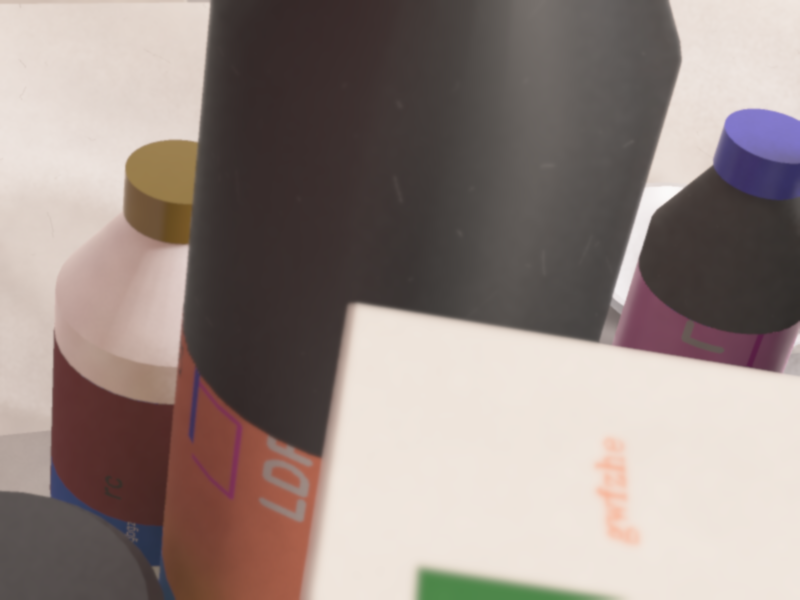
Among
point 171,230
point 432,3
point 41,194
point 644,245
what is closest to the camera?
point 432,3

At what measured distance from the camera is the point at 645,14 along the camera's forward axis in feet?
0.906

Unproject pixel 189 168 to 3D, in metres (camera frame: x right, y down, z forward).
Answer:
(-0.055, -0.035, 0.420)

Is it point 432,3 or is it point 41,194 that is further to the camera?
point 41,194

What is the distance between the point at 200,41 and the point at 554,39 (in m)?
0.497

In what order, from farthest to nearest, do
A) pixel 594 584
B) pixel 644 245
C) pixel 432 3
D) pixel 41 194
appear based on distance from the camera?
pixel 41 194 > pixel 644 245 > pixel 432 3 > pixel 594 584

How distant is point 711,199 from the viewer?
0.483m

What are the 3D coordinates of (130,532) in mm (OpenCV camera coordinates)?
(-77, 67, 457)

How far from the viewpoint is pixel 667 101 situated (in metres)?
0.288

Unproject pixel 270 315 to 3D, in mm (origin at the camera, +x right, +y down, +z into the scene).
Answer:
(-24, 3, 296)

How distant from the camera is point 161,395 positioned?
0.425m

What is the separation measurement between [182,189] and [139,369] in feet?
0.161

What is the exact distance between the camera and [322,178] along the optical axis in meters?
0.273

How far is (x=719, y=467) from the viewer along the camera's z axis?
0.165 meters

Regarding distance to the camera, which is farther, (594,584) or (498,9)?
(498,9)

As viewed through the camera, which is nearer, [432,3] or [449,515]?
[449,515]

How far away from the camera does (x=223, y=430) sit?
0.321 metres

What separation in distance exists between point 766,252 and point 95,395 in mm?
202

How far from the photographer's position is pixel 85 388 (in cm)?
43.2

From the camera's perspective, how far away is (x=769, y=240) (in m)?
0.478

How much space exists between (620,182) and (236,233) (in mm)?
70

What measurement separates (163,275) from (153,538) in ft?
0.281
